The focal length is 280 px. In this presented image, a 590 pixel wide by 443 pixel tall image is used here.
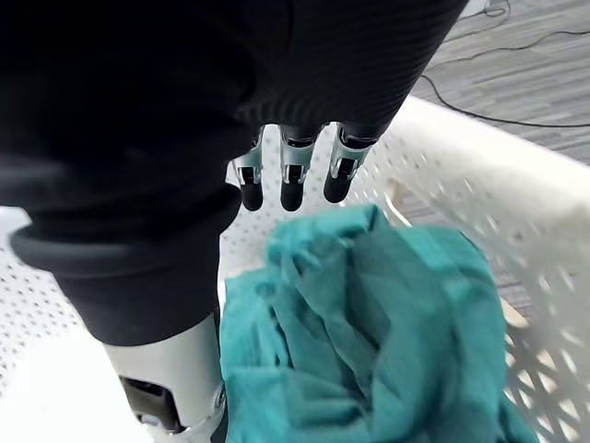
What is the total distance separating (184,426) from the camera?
0.257 ft

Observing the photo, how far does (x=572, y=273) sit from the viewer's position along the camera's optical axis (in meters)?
0.112

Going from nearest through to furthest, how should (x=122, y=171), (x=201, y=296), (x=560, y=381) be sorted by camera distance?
(x=122, y=171) < (x=201, y=296) < (x=560, y=381)

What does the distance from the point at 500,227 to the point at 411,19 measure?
0.121m

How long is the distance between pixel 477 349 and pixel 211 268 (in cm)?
14.1

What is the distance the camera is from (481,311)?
143 millimetres

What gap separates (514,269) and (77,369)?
0.338 m

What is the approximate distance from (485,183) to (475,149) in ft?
0.056

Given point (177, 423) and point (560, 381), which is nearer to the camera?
point (177, 423)

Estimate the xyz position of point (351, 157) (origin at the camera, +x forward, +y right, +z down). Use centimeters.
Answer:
(12.7, 3.0, -3.5)

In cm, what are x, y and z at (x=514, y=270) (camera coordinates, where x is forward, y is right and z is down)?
(13.4, 10.9, 1.8)

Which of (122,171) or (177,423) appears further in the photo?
(177,423)

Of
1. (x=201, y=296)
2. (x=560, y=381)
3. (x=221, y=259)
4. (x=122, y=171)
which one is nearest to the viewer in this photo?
(x=122, y=171)

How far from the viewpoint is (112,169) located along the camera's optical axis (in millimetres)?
42

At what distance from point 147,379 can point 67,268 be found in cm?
3.4

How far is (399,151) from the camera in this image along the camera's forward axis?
0.561 ft

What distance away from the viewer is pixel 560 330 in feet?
0.396

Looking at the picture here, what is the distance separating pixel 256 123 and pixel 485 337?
0.490ft

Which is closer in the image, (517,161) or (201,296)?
(201,296)

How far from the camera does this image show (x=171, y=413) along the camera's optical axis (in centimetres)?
7.3

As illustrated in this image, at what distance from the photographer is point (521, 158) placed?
0.125 meters

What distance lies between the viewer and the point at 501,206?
0.130m

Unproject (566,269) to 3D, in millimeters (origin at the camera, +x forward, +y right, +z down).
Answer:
(114, 115, 15)
